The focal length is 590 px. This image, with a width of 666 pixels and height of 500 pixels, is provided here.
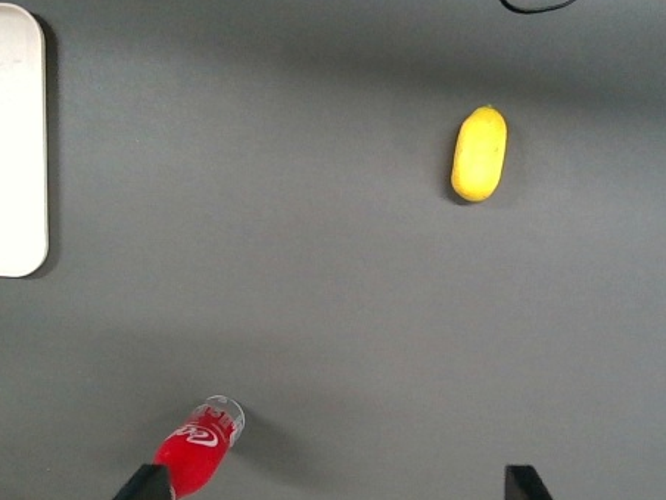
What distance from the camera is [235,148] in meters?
0.568

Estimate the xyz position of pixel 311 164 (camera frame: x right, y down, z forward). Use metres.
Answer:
(-0.020, -0.081, 0.566)

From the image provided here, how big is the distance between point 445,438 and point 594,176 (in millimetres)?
300

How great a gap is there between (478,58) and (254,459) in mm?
453

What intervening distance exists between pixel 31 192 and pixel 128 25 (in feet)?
0.595

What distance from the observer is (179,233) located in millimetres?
580

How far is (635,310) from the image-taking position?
1.851 feet

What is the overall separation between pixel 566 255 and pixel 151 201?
407 millimetres

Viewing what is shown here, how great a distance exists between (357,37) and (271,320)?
28.1cm

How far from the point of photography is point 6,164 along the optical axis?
578 mm

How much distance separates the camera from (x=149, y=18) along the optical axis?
56.0 cm

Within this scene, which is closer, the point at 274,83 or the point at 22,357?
the point at 274,83

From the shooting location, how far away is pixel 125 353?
0.596 m

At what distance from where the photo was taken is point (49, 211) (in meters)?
0.584

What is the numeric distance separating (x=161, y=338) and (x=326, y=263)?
0.182 m

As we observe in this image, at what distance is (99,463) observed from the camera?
612mm

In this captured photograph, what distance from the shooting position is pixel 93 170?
1.899 ft

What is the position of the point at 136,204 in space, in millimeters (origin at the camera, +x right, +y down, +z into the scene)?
(-189, -43, 579)

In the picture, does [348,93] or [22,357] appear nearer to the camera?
[348,93]

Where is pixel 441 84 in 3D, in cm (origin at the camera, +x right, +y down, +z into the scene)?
(10.2, -15.5, 55.1)

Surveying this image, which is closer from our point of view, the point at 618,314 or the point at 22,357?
the point at 618,314
